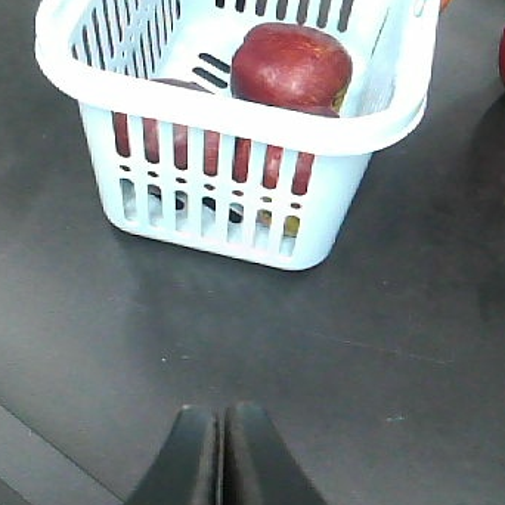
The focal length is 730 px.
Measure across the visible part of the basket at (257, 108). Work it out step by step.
Real size ≈ 17.2 cm
Opposite edges: (80, 108), (424, 108)
Apparent size = 424 - 80 = 344 px
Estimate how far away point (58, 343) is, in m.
0.43
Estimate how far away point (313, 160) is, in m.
0.37
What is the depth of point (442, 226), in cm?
50.3
